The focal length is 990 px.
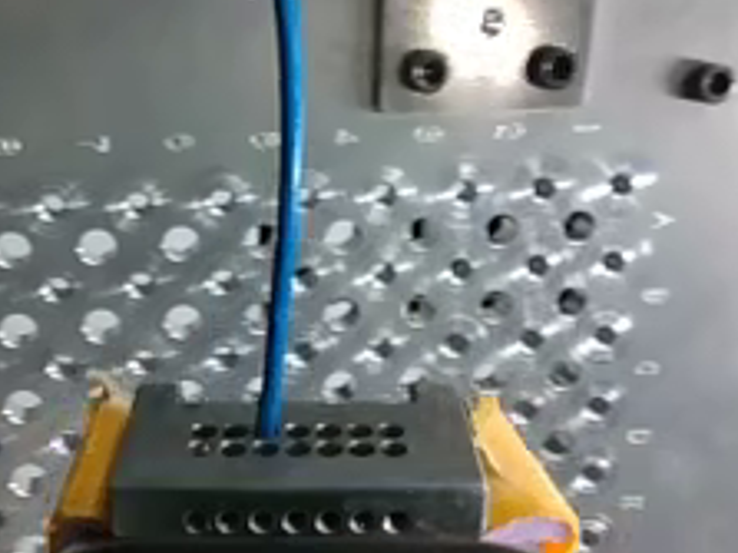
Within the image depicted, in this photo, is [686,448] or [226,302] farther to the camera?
[686,448]

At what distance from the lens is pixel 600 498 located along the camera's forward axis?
28.2 cm

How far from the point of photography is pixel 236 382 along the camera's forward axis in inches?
9.85

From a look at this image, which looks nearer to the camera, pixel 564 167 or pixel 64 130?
pixel 64 130

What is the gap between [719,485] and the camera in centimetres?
29.0

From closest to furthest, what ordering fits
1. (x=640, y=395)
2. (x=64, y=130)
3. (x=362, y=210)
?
1. (x=64, y=130)
2. (x=362, y=210)
3. (x=640, y=395)

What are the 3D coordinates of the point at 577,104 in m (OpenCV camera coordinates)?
(0.049, -0.041, 0.243)

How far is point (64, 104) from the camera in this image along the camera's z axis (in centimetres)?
22.2

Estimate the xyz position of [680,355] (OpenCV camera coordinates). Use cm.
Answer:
(8.3, 2.1, 27.5)

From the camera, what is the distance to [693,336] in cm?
27.4

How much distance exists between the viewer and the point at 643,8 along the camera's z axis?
24.5 cm

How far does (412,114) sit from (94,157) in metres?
0.075

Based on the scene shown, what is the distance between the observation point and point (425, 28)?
0.231 meters

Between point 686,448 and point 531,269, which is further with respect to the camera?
point 686,448

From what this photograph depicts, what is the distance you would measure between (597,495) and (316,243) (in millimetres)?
109

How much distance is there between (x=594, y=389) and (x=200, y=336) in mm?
106

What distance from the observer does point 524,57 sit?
23.8cm

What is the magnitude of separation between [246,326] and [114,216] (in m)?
0.043

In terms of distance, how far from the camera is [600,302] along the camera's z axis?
0.872ft

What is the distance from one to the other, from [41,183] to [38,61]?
28 mm

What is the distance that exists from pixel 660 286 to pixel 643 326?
0.011 metres

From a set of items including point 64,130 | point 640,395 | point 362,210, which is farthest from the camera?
point 640,395

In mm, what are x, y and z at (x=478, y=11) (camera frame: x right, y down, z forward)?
(25, -61, 233)
